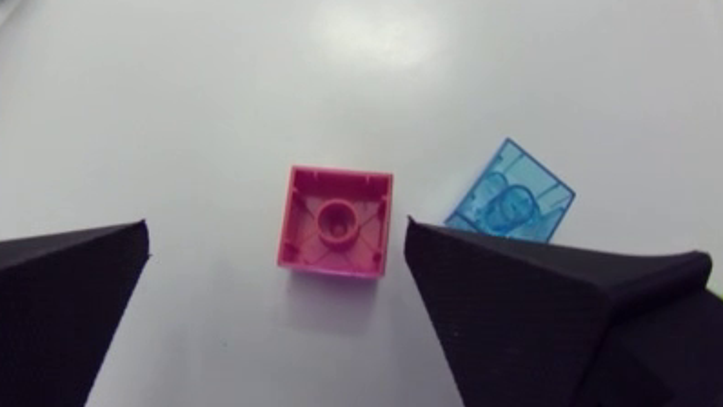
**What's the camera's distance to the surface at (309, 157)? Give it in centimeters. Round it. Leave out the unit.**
15

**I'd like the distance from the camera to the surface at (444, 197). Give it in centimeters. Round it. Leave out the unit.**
15

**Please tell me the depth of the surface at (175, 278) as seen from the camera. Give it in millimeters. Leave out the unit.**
139

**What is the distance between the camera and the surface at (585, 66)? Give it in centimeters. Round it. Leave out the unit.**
16

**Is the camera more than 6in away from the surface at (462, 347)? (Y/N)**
N.

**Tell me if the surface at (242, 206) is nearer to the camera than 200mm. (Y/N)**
Y.

